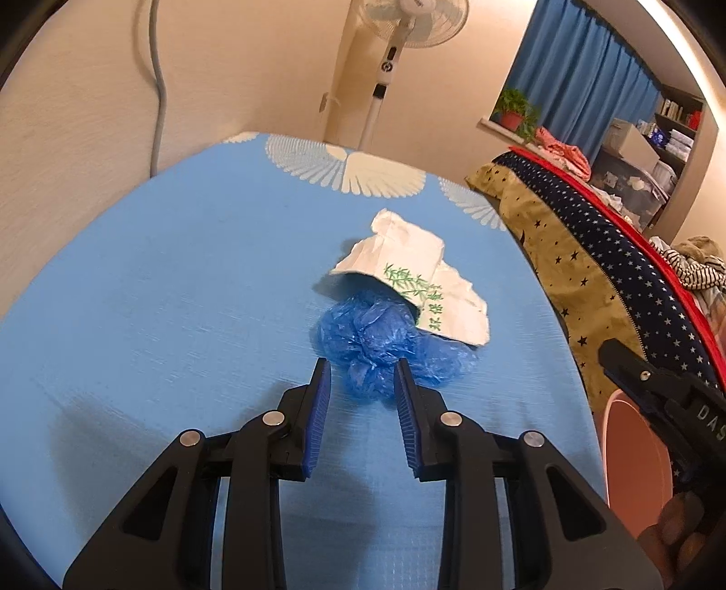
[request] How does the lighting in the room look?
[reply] Warm indoor light with soft shadows
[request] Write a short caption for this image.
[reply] A robot gripper hovers near crumpled plastic and paper on a blue surface.
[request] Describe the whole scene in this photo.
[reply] A black two-fingered gripper reaches over a blue surface where a crumpled blue plastic bag lies beside a creased piece of off-white paper with green print. Behind it are a pale wall, a standing fan and a blue curtain. To the right are a dark star-patterned cloth with gold and red bands, and shelves of stored items.
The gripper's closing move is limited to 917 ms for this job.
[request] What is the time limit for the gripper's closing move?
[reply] The closing move is limited to 917 ms.
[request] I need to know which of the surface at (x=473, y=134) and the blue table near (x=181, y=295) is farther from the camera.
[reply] surface at (x=473, y=134)
